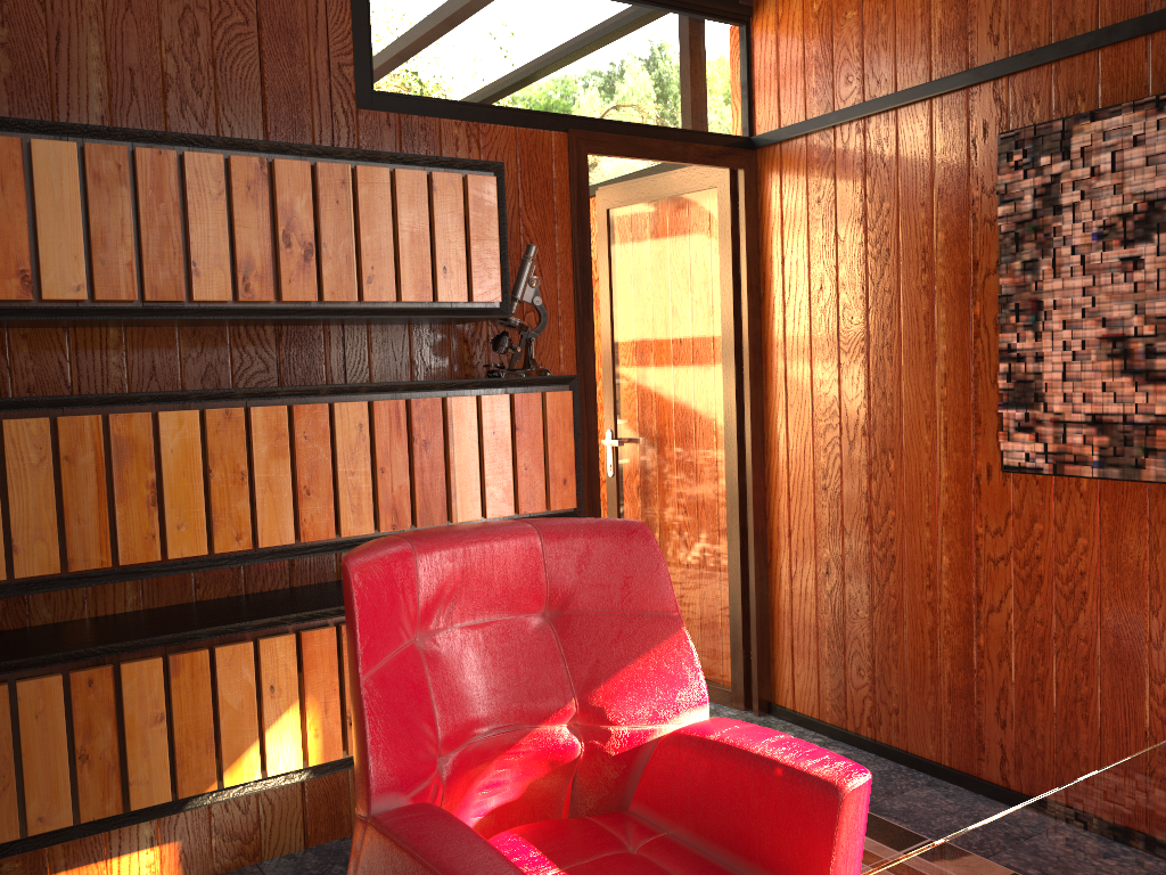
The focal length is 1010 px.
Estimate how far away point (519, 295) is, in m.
2.616
